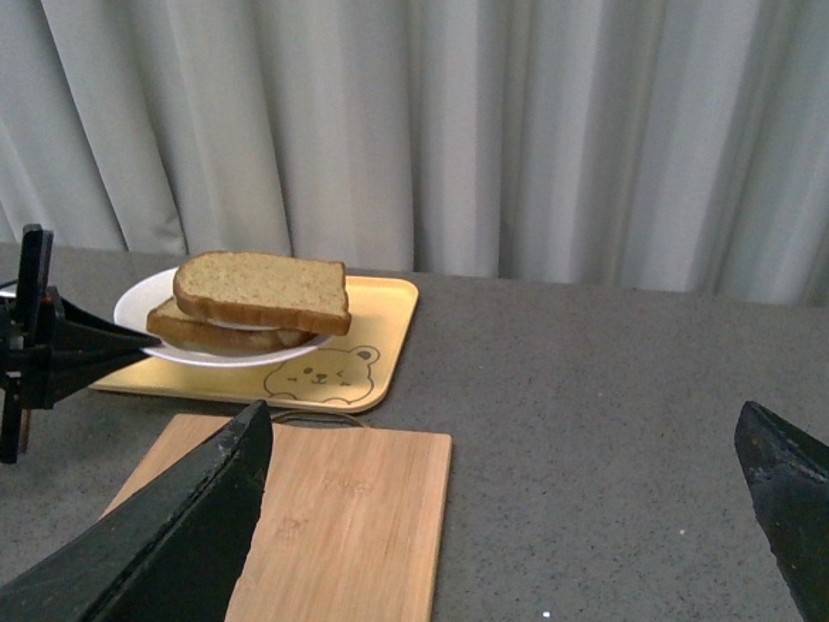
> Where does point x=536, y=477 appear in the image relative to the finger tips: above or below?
Below.
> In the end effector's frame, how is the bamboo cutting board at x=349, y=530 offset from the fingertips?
Left by 74 millimeters; down by 260 millimeters; forward by 170 millimeters.
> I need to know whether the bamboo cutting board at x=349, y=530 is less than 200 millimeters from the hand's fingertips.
Nope.
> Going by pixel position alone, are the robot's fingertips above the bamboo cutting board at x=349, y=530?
Yep.
